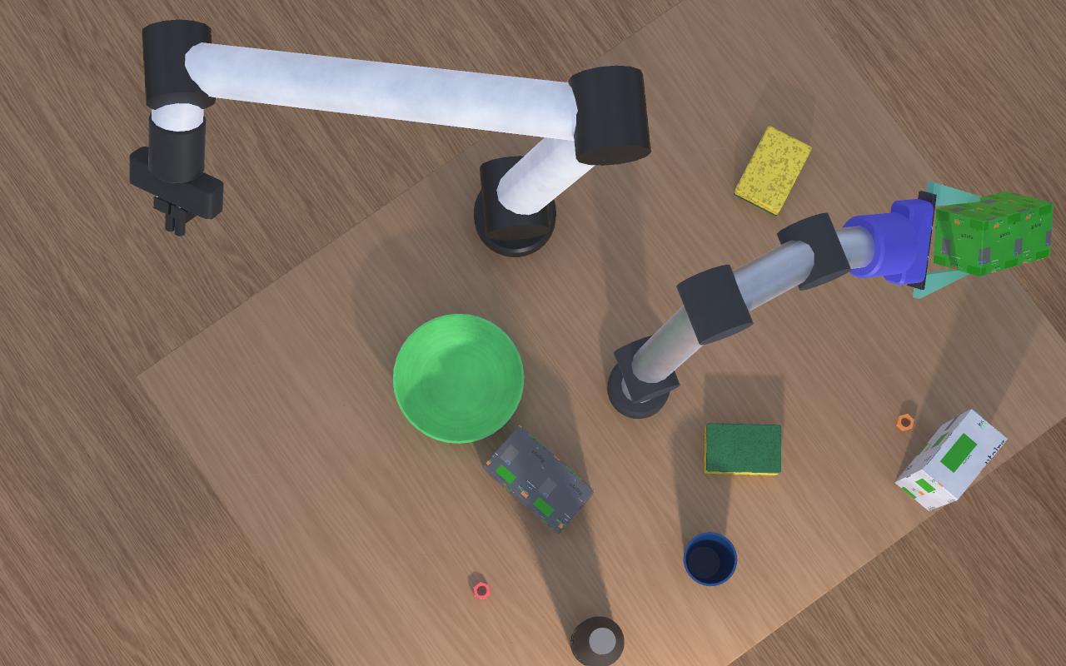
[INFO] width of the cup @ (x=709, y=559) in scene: 0.07 m
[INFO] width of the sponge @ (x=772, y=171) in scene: 0.06 m
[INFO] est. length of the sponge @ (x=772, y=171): 0.10 m
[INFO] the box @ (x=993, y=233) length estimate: 0.14 m
